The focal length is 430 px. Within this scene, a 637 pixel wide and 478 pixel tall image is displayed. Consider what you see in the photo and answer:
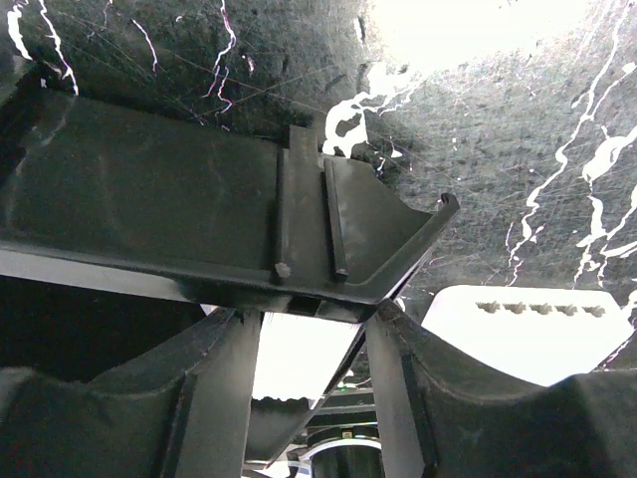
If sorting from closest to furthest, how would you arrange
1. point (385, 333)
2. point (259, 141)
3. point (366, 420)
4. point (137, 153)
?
point (385, 333) → point (137, 153) → point (259, 141) → point (366, 420)

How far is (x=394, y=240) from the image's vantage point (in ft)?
0.416

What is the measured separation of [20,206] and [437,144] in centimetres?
13.5

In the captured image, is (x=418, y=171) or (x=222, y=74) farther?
(x=418, y=171)

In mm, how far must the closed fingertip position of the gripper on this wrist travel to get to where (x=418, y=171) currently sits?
67

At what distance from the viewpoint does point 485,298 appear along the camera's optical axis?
22.1 cm

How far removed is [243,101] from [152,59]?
3.1cm

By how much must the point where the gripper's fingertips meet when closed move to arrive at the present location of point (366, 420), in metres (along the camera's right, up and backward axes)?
(0.040, -0.123, -0.186)

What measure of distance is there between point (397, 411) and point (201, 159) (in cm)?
9.1

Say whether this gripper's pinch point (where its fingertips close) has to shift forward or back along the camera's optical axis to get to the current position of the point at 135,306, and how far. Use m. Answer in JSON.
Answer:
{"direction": "forward", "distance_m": 0.044}

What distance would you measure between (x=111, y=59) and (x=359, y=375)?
0.769 ft

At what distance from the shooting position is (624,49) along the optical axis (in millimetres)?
141

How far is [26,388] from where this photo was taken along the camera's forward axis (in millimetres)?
33

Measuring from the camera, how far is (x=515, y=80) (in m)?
0.147

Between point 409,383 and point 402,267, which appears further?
point 402,267

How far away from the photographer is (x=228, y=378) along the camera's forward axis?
88 mm

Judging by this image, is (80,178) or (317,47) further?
(317,47)

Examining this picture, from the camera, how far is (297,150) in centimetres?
14.3

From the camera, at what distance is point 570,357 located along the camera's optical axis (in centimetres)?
23.8

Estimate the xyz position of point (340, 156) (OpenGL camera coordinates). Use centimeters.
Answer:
(0.9, 3.1, -16.4)

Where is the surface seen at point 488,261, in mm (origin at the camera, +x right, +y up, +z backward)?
(84, -11, -212)

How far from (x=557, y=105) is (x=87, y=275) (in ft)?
0.525

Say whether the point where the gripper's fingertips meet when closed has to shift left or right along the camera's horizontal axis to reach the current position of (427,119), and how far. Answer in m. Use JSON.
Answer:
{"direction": "right", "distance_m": 0.042}

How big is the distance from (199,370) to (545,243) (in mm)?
185

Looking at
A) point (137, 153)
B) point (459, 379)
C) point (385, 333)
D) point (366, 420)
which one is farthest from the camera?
point (366, 420)

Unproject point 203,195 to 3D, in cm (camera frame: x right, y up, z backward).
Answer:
(-3.2, 1.2, -11.9)

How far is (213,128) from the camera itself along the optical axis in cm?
14.5
